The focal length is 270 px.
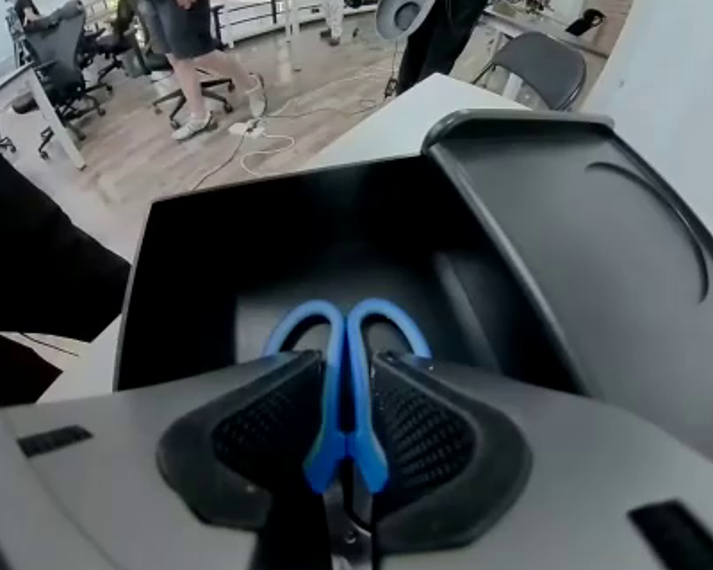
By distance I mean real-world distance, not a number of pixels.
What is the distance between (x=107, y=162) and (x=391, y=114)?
195.8 centimetres

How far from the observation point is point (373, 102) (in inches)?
64.73

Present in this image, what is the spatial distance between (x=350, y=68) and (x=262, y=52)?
107.4 cm

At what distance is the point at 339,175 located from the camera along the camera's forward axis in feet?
0.337

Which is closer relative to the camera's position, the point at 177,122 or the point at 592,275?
the point at 592,275

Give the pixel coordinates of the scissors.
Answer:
(344, 383)

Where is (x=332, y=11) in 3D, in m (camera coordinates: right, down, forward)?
(-0.241, -2.876, 1.939)

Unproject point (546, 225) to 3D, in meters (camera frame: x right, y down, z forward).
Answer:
(0.066, -0.018, 0.082)

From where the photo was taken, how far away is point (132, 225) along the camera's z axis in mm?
1045

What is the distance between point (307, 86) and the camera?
67.14 inches

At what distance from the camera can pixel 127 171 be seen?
1.180 metres

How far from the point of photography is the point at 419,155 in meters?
0.105

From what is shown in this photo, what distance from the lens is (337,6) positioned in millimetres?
1891

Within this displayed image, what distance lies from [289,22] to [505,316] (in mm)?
4000

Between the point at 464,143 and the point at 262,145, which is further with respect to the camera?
the point at 262,145

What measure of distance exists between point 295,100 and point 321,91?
252 mm

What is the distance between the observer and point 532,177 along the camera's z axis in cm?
9.1

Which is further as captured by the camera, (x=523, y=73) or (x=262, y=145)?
(x=262, y=145)
